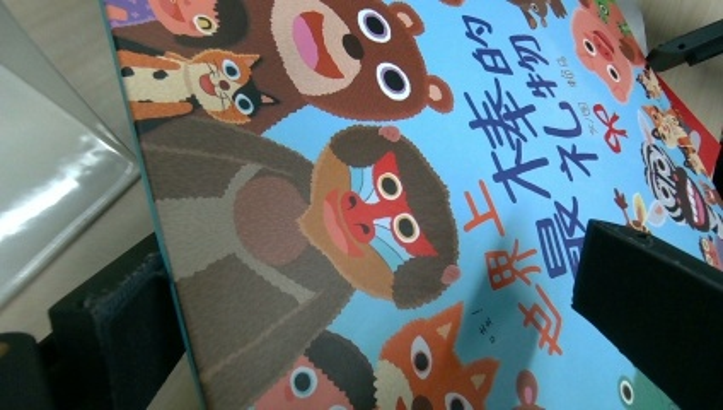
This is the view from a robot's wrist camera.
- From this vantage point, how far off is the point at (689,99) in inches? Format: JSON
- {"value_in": 10.7}
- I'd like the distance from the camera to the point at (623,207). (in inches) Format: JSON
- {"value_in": 5.4}
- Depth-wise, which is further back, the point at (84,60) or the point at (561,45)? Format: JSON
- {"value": "point at (561,45)"}
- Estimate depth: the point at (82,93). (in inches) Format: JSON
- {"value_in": 5.1}
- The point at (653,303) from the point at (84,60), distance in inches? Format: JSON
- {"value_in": 7.2}
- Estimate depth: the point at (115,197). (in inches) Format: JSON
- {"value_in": 4.9}
